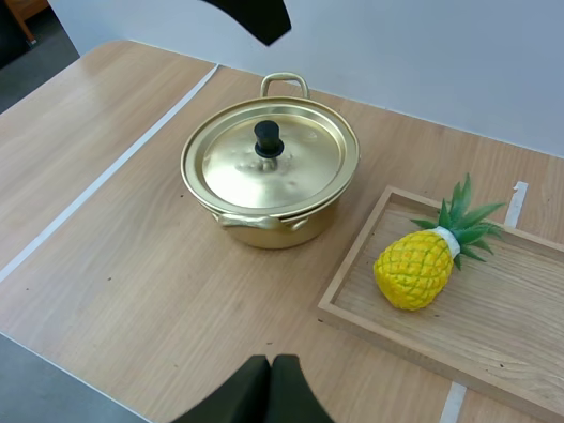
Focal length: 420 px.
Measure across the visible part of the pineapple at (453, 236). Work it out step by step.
True size ~ 13.0 cm
Edge pixels: (383, 294), (492, 204)
Apparent size = sqrt((492 - 383)**2 + (294 - 204)**2) = 141 px
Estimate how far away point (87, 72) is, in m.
0.618
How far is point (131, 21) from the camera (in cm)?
63.2
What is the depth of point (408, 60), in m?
0.479
